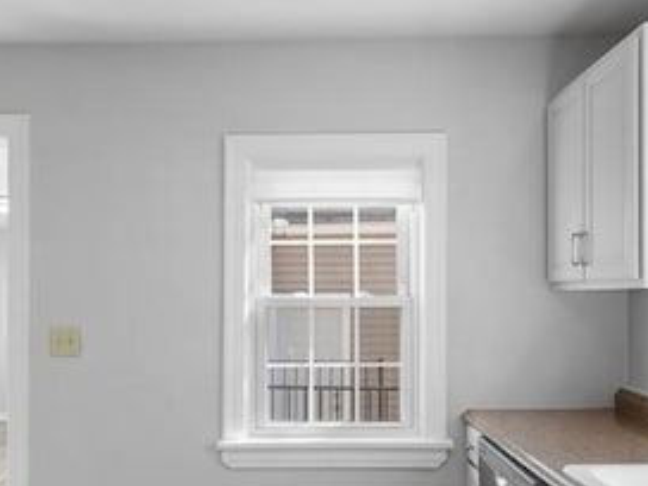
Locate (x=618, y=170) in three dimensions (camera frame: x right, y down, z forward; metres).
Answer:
(0.93, -0.23, 2.49)

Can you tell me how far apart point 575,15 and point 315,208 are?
1260mm

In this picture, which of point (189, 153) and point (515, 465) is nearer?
point (515, 465)

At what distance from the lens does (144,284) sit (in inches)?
123

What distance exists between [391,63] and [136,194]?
1.19m

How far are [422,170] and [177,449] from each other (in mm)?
1545

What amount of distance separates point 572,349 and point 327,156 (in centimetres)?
129

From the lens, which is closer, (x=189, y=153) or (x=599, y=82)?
(x=599, y=82)

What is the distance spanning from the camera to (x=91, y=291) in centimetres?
312

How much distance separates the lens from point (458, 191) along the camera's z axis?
3.20 m

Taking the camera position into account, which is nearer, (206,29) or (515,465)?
(515,465)

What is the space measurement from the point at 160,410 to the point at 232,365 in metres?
0.35

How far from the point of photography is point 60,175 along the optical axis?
3.15 metres

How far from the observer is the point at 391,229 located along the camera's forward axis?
3361 mm

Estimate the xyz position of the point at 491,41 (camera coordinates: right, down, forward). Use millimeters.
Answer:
(686, -820, 3231)

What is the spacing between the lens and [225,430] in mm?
3092

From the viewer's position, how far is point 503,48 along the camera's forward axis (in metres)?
3.23

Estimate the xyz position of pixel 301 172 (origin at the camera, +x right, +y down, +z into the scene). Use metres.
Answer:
(-0.10, -0.29, 3.27)

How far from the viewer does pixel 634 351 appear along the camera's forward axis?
122 inches

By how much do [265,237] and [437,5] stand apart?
1162mm

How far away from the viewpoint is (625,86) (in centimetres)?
245
